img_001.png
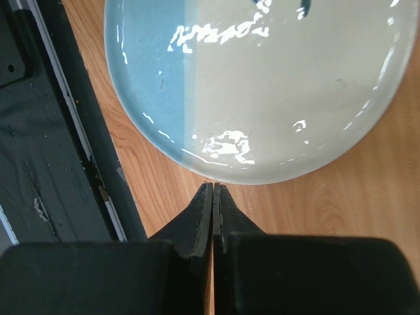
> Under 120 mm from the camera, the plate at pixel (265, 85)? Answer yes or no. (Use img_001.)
No
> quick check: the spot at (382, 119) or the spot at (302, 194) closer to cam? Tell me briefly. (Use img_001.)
Should be the spot at (382, 119).
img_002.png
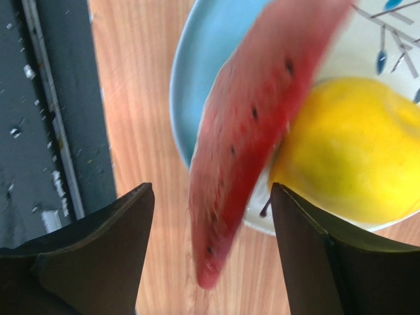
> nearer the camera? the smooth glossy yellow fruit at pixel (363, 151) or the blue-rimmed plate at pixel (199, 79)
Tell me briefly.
The smooth glossy yellow fruit, by the look of it.
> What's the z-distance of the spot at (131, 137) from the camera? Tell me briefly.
That's 188 mm.
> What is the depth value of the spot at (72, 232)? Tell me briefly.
Depth: 84 mm.
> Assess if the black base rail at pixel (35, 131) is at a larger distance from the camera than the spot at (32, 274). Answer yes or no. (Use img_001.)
Yes
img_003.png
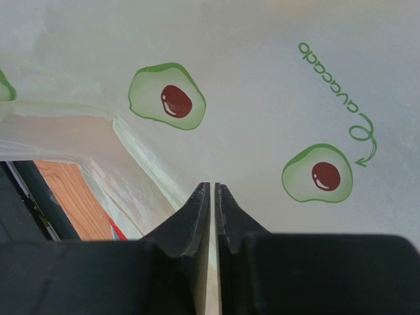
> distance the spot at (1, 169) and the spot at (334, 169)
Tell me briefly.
They're about 388 mm apart.
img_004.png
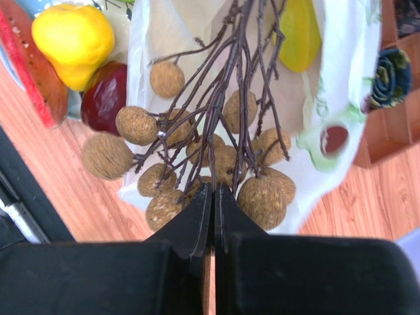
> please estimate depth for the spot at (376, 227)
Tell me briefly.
550 mm.
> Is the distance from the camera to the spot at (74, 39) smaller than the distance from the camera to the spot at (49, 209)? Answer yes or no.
Yes
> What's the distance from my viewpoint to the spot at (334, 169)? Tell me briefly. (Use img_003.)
About 209 mm.
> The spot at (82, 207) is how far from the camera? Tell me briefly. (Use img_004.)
Roughly 386 mm from the viewpoint.
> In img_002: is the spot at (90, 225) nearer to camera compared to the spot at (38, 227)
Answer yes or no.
Yes
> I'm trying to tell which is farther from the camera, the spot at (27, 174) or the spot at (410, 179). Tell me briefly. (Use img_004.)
It's the spot at (410, 179).
